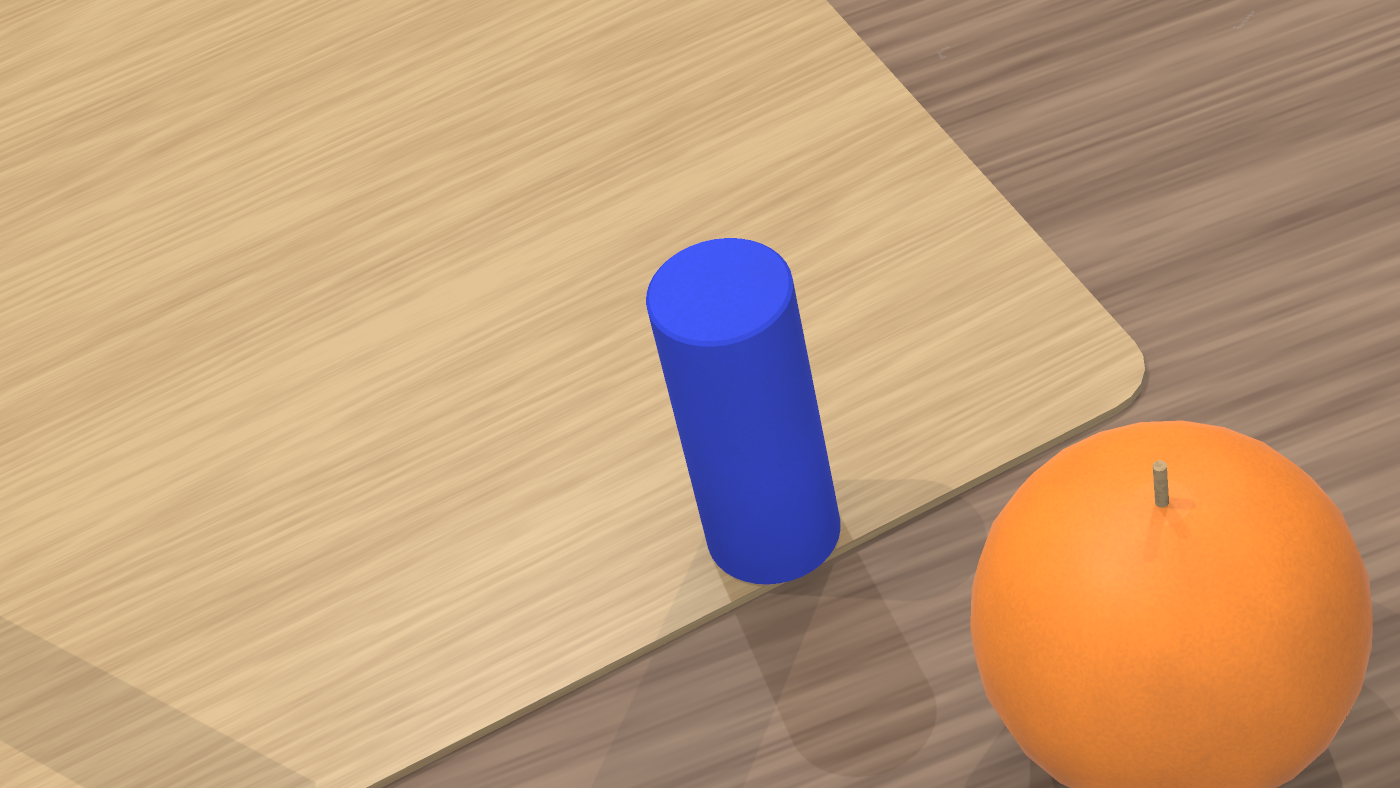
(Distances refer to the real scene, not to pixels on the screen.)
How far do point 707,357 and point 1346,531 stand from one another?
124 mm

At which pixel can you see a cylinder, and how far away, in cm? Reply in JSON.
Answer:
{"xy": [745, 408], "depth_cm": 55.3}

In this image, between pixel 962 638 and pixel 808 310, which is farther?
pixel 808 310

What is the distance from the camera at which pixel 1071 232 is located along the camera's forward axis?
0.65m

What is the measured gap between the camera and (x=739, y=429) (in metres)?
0.56

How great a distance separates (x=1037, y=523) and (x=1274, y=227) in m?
0.16

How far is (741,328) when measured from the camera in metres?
0.54

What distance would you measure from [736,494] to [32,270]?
8.58 inches

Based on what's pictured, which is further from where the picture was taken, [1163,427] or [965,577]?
[965,577]

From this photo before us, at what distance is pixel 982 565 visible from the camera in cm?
53.0

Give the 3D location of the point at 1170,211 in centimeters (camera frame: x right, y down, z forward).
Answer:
(10.8, -4.2, 65.2)

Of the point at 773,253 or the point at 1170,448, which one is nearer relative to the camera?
the point at 1170,448

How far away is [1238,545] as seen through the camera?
19.77 inches

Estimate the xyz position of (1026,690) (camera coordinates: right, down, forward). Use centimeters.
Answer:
(5.9, 5.4, 51.4)

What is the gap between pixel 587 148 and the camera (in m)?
0.69

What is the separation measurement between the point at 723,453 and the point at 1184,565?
0.10m

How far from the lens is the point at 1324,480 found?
0.59 metres

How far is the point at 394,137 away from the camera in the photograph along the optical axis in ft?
2.32
